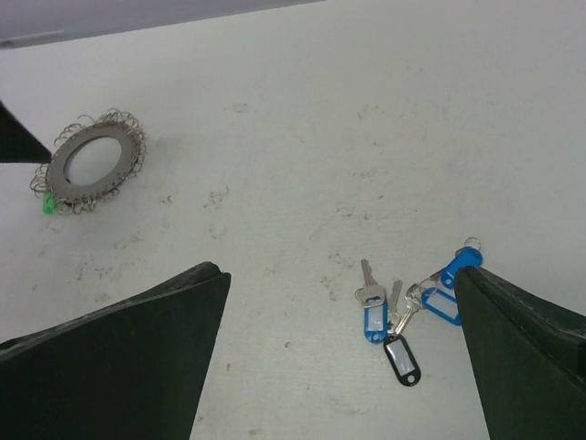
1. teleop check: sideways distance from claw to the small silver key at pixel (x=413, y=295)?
0.068 m right
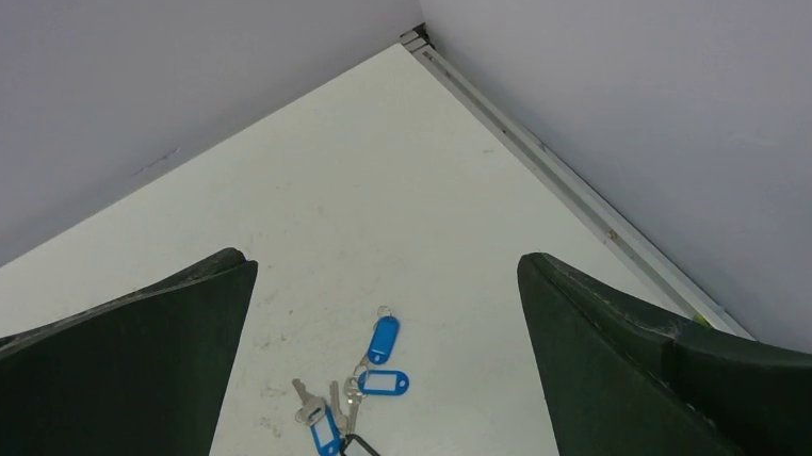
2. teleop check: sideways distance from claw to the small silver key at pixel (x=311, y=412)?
0.071 m left
